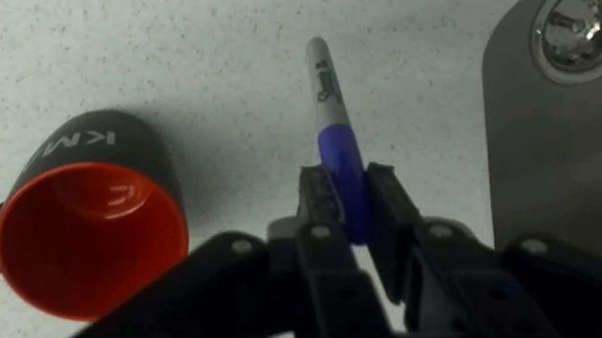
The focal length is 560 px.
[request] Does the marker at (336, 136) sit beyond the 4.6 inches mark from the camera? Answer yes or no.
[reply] yes
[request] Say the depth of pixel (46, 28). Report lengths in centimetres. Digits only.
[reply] 29.0
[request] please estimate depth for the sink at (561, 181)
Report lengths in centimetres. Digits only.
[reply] 48.4
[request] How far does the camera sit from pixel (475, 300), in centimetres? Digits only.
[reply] 10.1
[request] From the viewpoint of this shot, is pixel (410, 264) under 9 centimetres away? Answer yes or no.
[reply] no
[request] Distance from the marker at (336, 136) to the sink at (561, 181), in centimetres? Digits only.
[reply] 35.8
